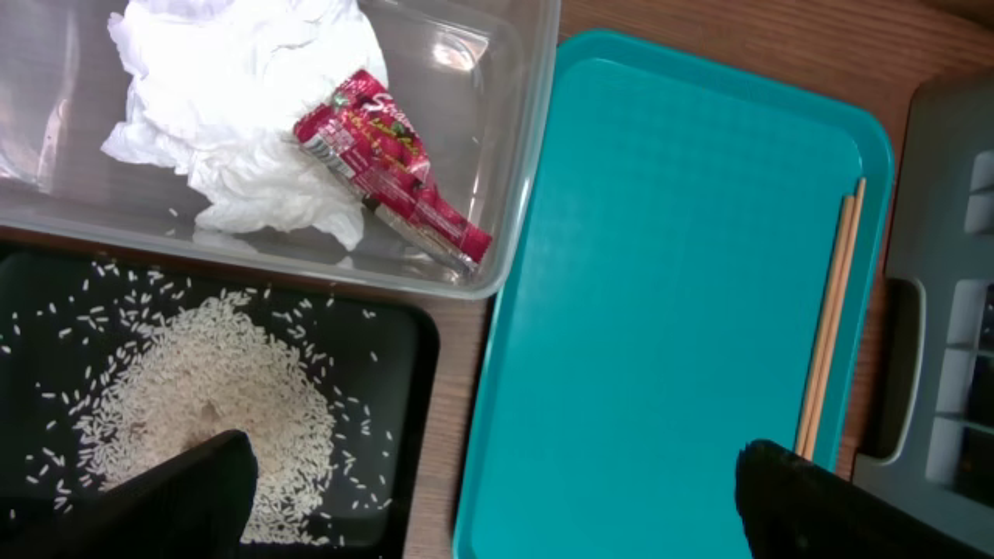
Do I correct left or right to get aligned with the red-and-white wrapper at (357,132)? left
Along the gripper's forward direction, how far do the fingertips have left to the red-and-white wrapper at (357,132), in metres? 0.23 metres
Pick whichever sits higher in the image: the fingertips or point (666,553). the fingertips
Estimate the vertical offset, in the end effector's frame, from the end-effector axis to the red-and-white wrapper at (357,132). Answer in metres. up: 0.02 metres
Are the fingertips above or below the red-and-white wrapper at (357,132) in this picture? below
